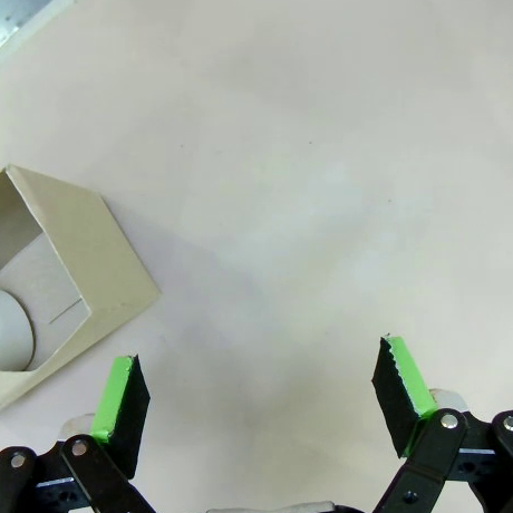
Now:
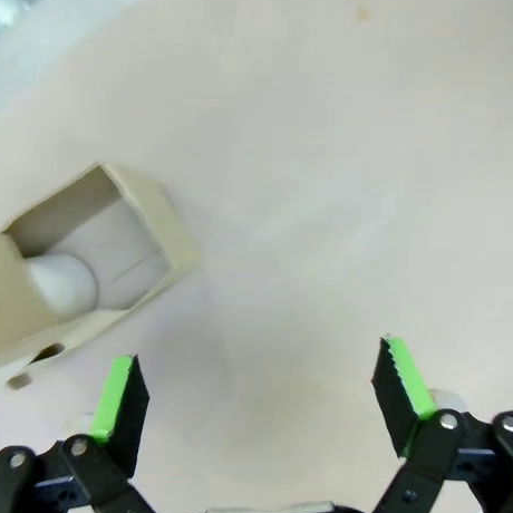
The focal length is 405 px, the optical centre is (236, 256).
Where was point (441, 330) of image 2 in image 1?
[475, 375]
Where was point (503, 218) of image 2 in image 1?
out of view
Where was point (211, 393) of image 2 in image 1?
[178, 463]
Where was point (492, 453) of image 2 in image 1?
on the gripper
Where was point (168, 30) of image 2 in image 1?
[120, 14]
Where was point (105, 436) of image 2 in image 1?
on the gripper
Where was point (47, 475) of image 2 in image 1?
on the gripper
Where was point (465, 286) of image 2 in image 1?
[506, 315]
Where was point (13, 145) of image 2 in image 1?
out of view
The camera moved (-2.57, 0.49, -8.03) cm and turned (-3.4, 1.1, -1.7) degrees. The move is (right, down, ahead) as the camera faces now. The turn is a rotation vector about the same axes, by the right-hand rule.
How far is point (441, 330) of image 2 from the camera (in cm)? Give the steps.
In image 1: (475, 375)
Lens distortion: too large to triangulate
Depth by eye: about 30.4 cm
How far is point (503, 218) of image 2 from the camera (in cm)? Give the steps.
In image 1: out of view, so can't triangulate
Depth by eye: about 29.5 cm
